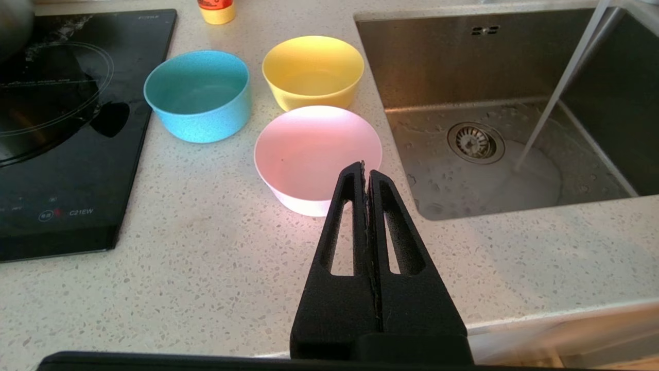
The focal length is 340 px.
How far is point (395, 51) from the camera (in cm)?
63.6
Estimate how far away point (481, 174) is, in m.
0.666
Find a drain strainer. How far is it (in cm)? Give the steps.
Pixel: (474, 139)
Opposite edges: (448, 133), (504, 152)
Span in pixels = √((504 - 448)² + (152 - 133)²) = 59 px
True span ≈ 12.1 cm
Depth = focal length · true span / span in pixels = 340 · 12.1 / 59 = 69.7 cm
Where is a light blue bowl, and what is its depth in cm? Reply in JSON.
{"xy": [197, 91], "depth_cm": 42.1}
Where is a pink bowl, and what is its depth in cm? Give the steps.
Pixel: (319, 138)
Opposite edges: (273, 191), (357, 115)
Span in pixels = √((357 - 273)² + (191 - 115)²) = 113 px
True span ≈ 11.7 cm
Depth = focal length · true span / span in pixels = 340 · 11.7 / 113 = 35.2 cm
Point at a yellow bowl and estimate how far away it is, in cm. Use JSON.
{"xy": [314, 63], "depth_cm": 45.1}
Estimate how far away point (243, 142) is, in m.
0.388
